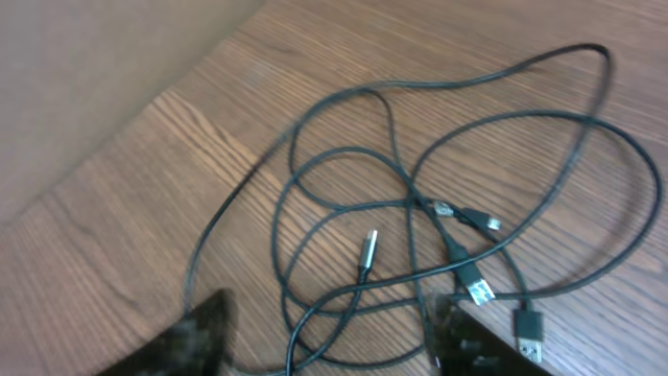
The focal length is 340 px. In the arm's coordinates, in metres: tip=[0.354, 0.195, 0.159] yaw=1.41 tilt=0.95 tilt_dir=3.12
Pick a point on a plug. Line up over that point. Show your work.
Plug: pixel (527, 318)
Going straight down, the gripper lands at: (376, 341)
Gap right in the picture ≈ 0.099 m
Gap up in the picture ≈ 0.012 m
Picture right, in the arm's axes = (cos(yaw), sin(yaw)) = (cos(1.41), sin(1.41)) = (0.160, 0.987)
Picture up, in the arm's axes = (-sin(yaw), cos(yaw)) = (-0.987, 0.160)
Move = gap right × picture right + gap up × picture up = 0.099 × (0.160, 0.987) + 0.012 × (-0.987, 0.160) = (0.004, 0.100) m
New position = tip + move = (0.354, 0.195) + (0.004, 0.100) = (0.358, 0.295) m
Length of the move = √(0.004² + 0.100²) = 0.100 m
Lined up to begin with (within 0.02 m)? 0.100 ≥ 0.02, so no
